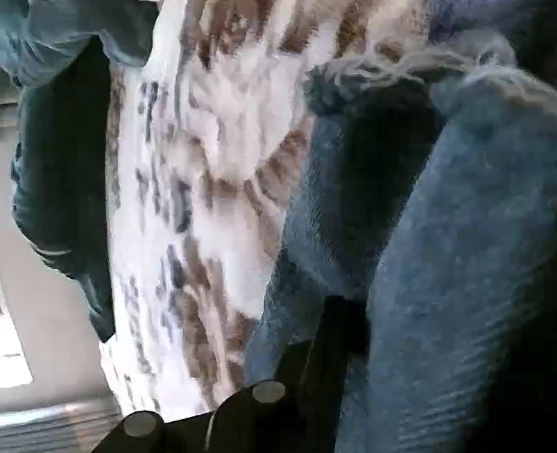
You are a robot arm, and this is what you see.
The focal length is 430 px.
What depth would a depth sensor at the camera report for the point at (485, 345) (mm)? Digits only.

58

how much behind the point at (483, 307) is the point at (104, 118)
I need it in mm. Digits only.

647

I'd like the distance from the camera to the point at (433, 33). I need it in mm. Digits only.

82

Find the distance between the point at (491, 8) and the camera. I need it in mm. Digits only.

67

I need to know if the point at (494, 328) is closer than 110 millimeters to the camera.

Yes.

Tell me the distance from the camera to the point at (300, 397). I need it in mm. Digits only.

77

